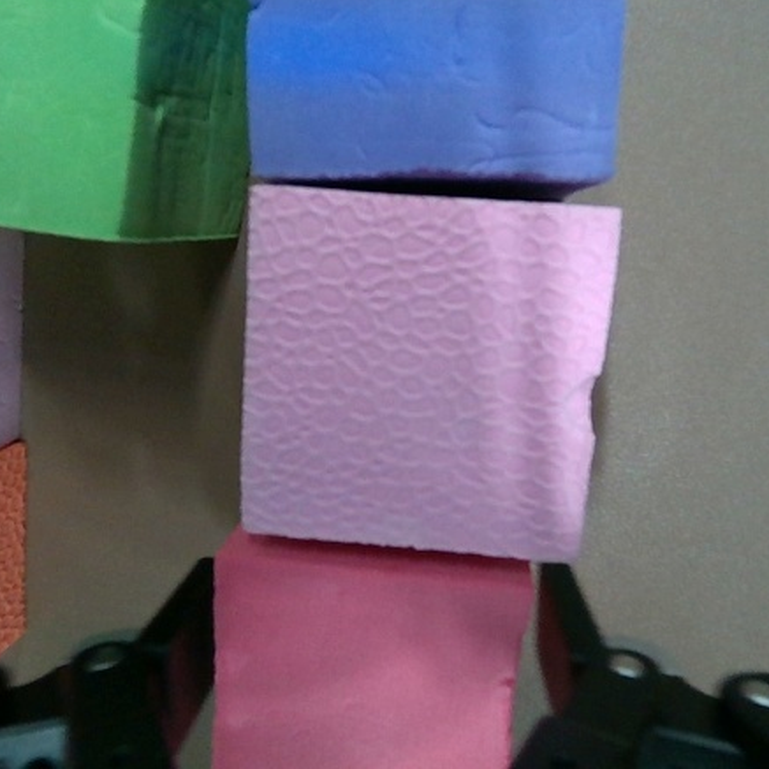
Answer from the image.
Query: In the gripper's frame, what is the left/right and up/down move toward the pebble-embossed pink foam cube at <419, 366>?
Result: Shift it 0.009 meters to the right and 0.065 meters up.
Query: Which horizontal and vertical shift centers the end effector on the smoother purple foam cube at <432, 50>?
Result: Adjust 0.011 meters to the right and 0.113 meters up.
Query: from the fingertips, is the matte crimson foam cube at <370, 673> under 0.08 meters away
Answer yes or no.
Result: yes
